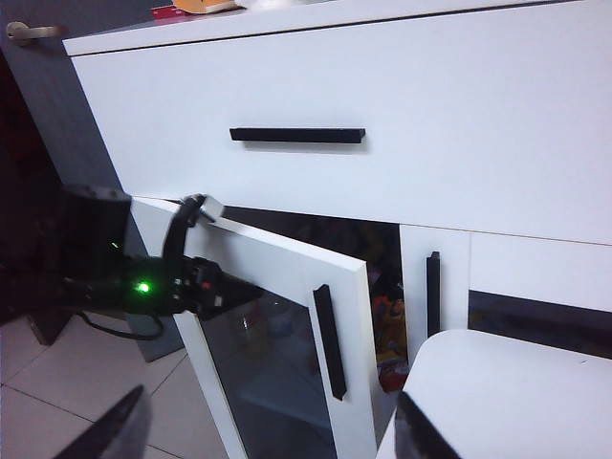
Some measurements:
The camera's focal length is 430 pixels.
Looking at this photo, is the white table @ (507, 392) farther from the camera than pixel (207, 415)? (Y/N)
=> N
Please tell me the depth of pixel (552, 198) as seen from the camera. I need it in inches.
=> Around 14.2 in.
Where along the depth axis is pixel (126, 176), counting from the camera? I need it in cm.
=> About 59.6 cm.
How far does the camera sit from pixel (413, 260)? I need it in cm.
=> 45.5 cm, roughly.
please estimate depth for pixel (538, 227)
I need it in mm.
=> It's about 379 mm away.
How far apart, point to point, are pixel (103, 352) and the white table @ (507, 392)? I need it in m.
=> roughly 1.684 m
